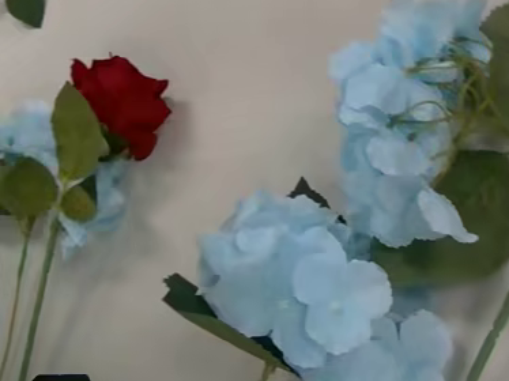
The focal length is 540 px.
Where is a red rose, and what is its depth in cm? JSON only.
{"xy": [129, 105], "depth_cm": 43.2}
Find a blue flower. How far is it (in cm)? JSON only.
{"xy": [296, 275], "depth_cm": 26.5}
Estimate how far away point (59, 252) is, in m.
0.472
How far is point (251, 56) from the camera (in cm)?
45.6
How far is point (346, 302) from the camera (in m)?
0.261
